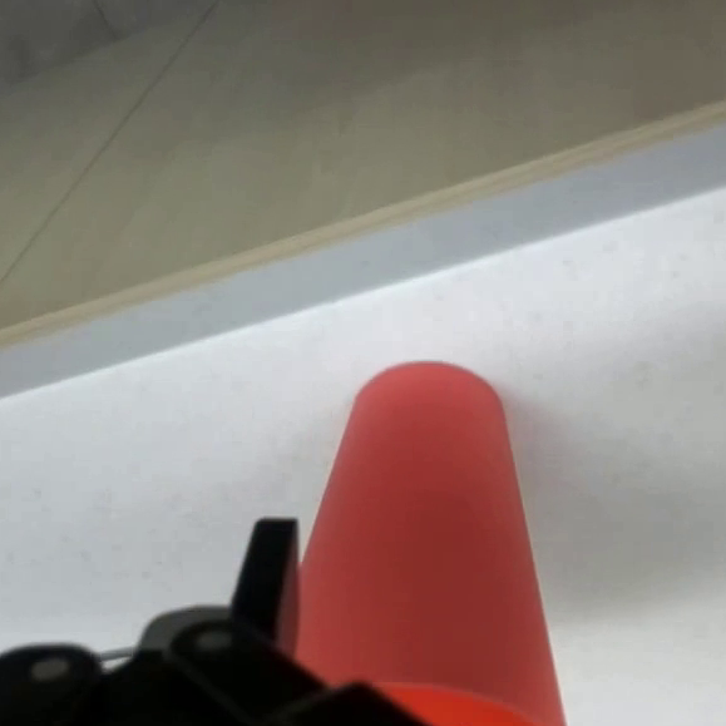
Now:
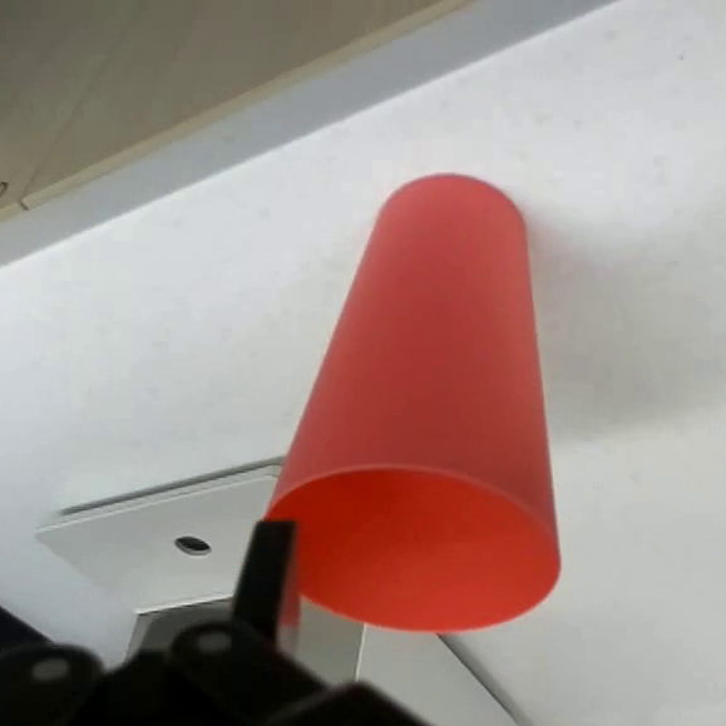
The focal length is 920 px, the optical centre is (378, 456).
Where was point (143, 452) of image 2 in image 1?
[61, 621]
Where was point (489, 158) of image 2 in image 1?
[477, 350]
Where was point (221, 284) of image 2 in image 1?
[178, 451]
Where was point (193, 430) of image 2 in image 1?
[122, 601]
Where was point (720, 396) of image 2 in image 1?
[680, 593]
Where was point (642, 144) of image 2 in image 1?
[629, 348]
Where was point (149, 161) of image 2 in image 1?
[112, 320]
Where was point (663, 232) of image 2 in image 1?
[641, 432]
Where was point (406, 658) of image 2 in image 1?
out of view
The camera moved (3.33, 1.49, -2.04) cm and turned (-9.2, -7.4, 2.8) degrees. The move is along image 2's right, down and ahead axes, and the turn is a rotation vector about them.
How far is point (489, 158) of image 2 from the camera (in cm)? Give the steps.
Match in image 1: (477, 350)
Lens distortion: small
Corrected for the turn = (477, 350) rotated by (9.2, 7.4, -2.8) degrees = (596, 184)
Parallax in x = 596 - 489 = 107 px
Pixels from centre = 596 - 378 = 218 px
Depth = (focal length * move right - pixels from centre * move ahead) / parallax = (920 * 3.33 - 218 * (-2.04)) / 107 = (3063.6 - (-444.72)) / 107 = 3508.32 / 107 = 32.8 cm
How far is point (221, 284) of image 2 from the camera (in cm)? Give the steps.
Match in image 1: (178, 451)
Lens distortion: small
Corrected for the turn = (178, 451) rotated by (9.2, 7.4, -2.8) degrees = (295, 310)
Parallax in x = 295 - 221 = 74 px
Pixels from centre = 295 - 378 = -83 px
Depth = (focal length * move right - pixels from centre * move ahead) / parallax = (920 * 3.33 - (-83) * (-2.04)) / 74 = (3063.6 - 169.32) / 74 = 2894.28 / 74 = 39.1 cm
